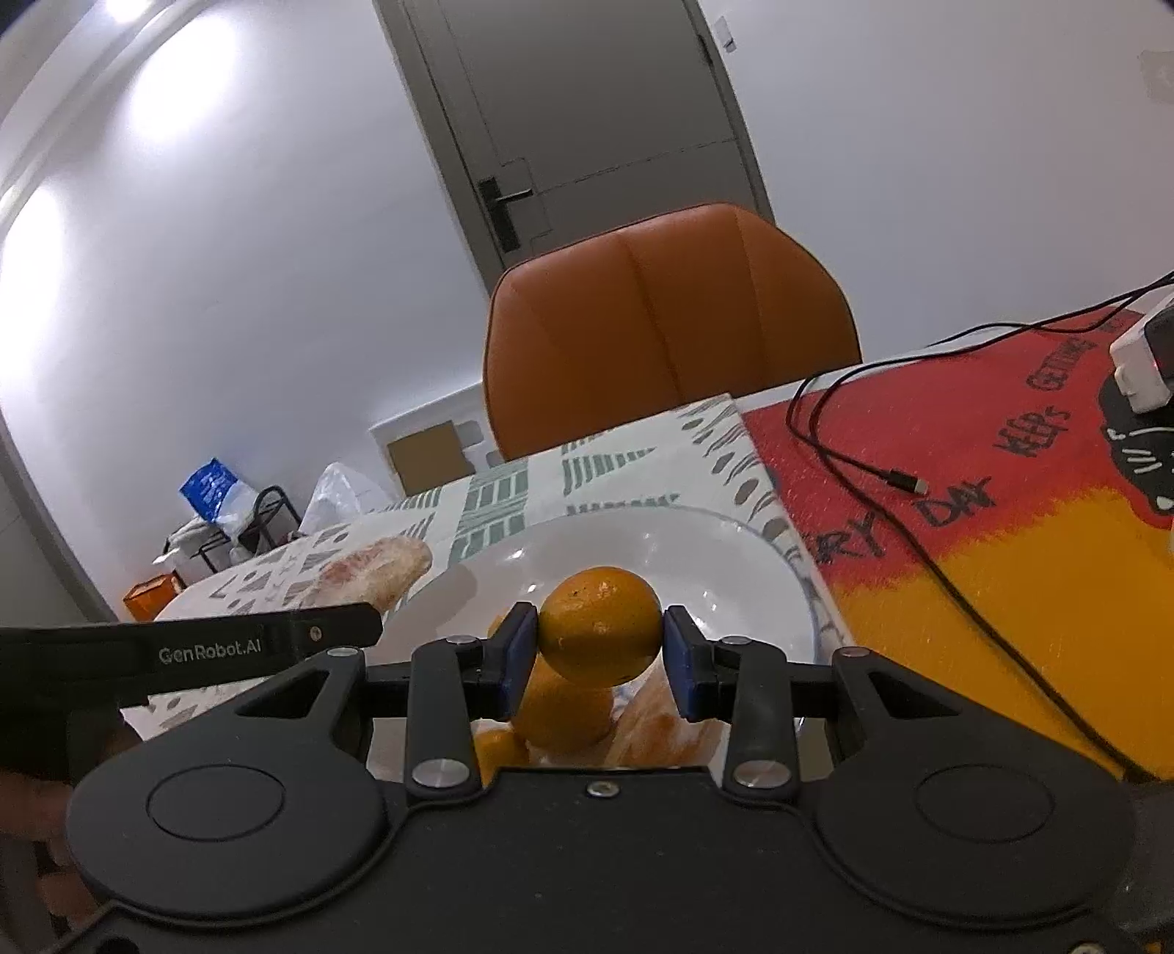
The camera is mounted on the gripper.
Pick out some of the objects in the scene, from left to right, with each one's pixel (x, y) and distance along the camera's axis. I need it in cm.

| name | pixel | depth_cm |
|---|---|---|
| orange box | [146, 599] | 178.7 |
| blue plastic package | [206, 489] | 157.9 |
| black metal rack | [271, 501] | 175.1 |
| clear plastic bag | [341, 494] | 157.4 |
| brown cardboard box | [429, 458] | 170.1 |
| gray door | [568, 121] | 131.7 |
| bread piece | [650, 732] | 17.3 |
| brown leather chair | [657, 314] | 69.4 |
| white plate | [731, 580] | 22.3 |

